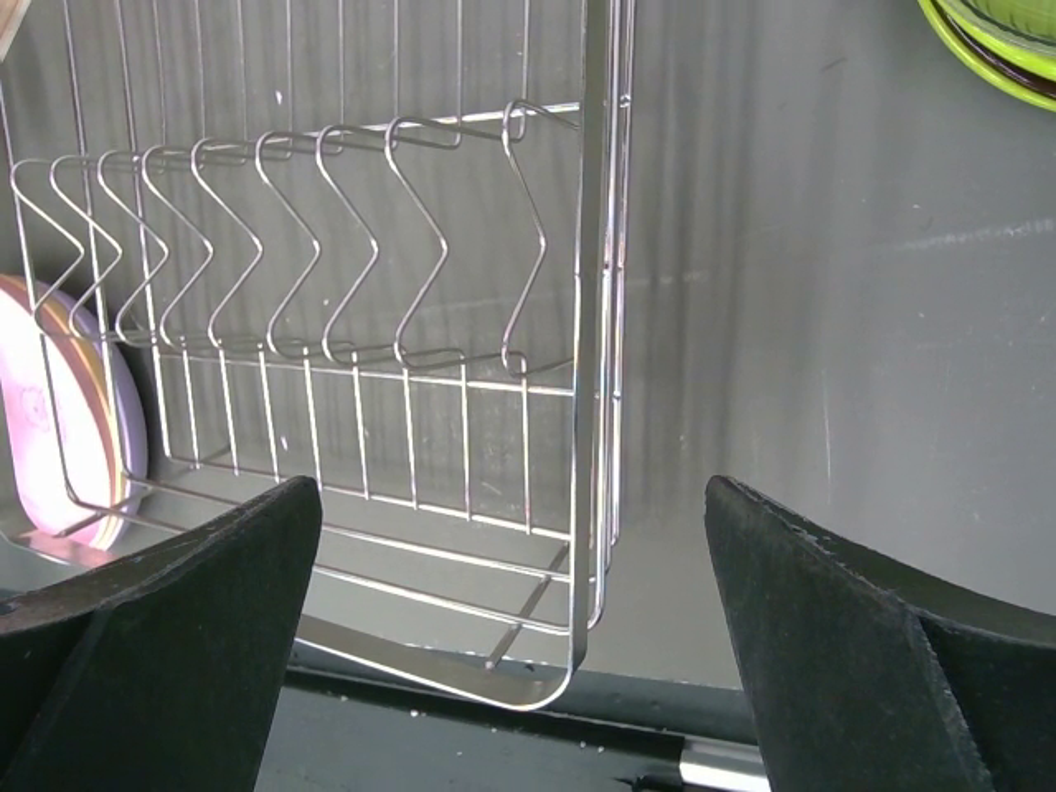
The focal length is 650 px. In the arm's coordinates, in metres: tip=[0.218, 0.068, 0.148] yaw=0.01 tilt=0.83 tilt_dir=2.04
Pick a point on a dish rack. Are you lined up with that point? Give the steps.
Dish rack: pixel (335, 215)
Going straight down, the gripper lands at: (604, 437)
Error right in the image ≈ -0.169 m
Error up in the image ≈ 0.087 m
Image right, in the arm's axes = (cos(yaw), sin(yaw)) = (cos(0.01), sin(0.01)) = (1.000, 0.010)
Image up, in the arm's axes = (-sin(yaw), cos(yaw)) = (-0.010, 1.000)
Move = error right * image right + error up * image up = -0.169 * (1.000, 0.010) + 0.087 * (-0.010, 1.000) = (-0.170, 0.085) m
New position = tip + move = (0.218, 0.068) + (-0.170, 0.085) = (0.048, 0.153) m
Distance to move = sqrt((-0.170)^2 + 0.085^2) = 0.190 m
Lined up (within 0.02 m)? 0.190 >= 0.02, so no
